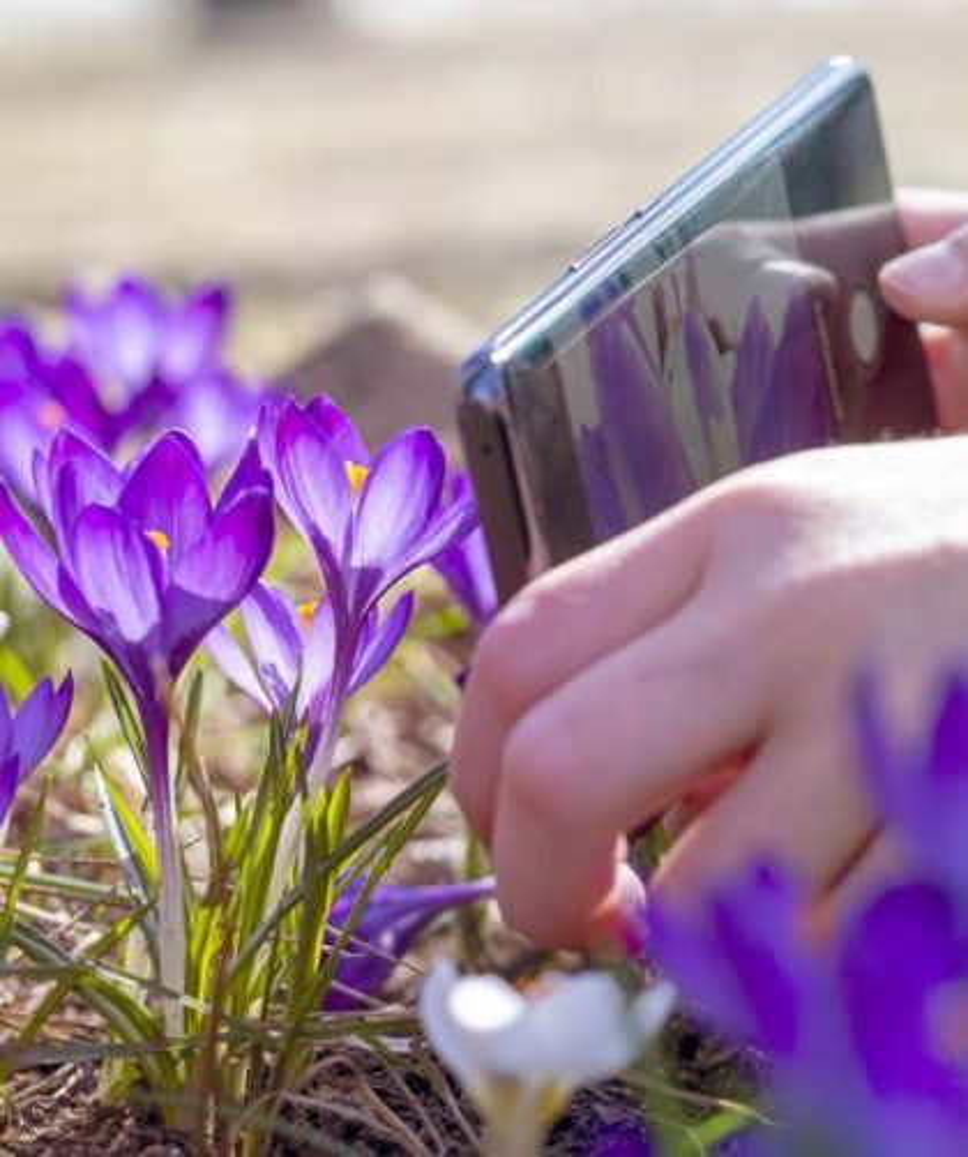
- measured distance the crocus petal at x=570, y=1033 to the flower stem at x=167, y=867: 9.2 inches
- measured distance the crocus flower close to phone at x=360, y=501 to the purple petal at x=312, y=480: 0.5 inches
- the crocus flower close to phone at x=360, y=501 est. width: 1.9 inches
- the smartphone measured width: 2.6 inches
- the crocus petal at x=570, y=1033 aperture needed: 0.7 inches
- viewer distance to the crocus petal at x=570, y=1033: 26.4 inches
